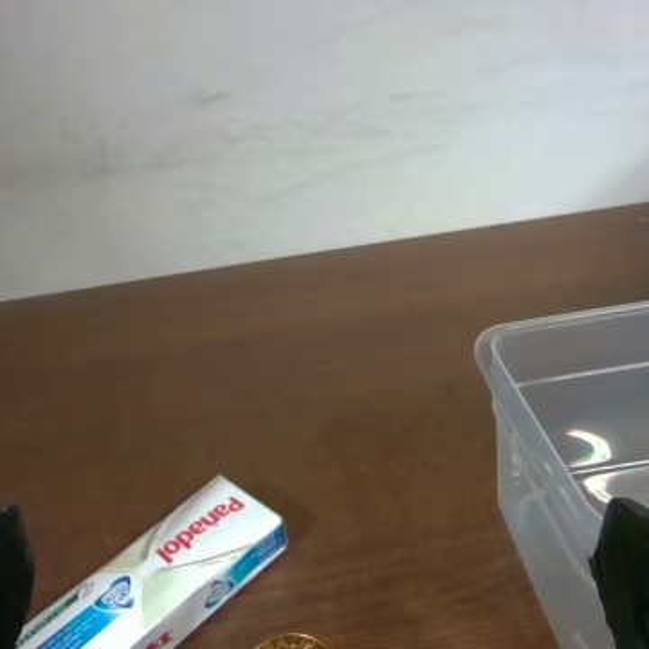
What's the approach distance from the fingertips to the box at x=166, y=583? 10.9 cm
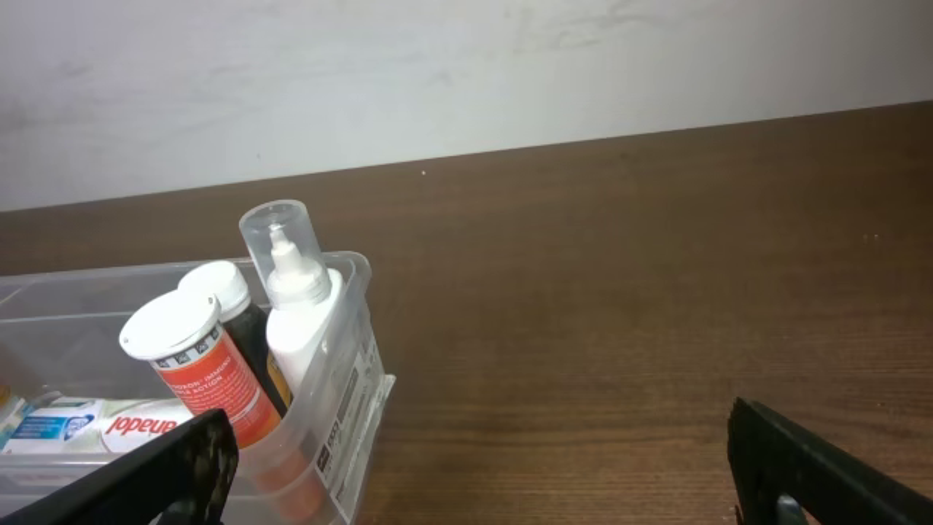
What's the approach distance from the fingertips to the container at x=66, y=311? 19.5 cm
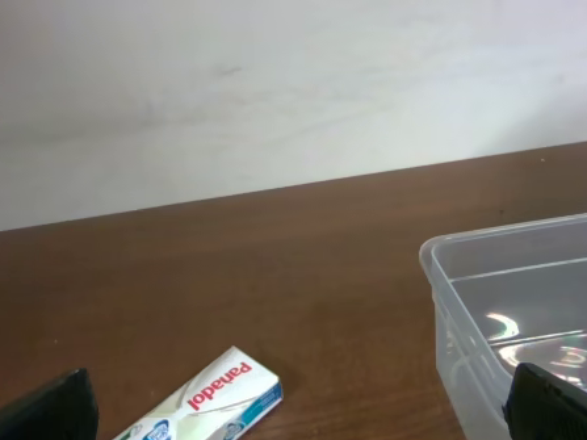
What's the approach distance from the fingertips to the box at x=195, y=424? 10.9 cm
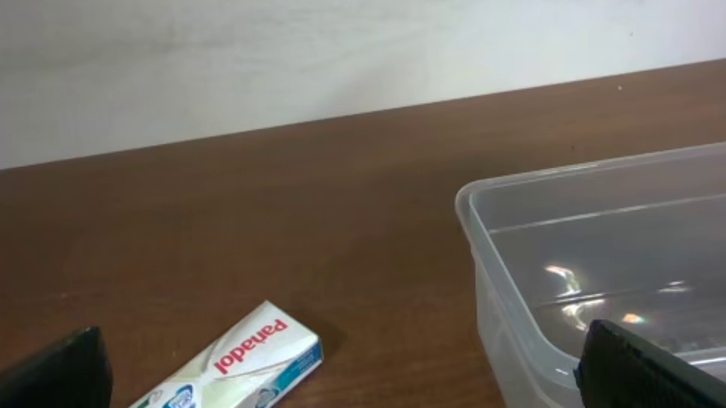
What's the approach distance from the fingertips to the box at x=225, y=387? 11.1 cm
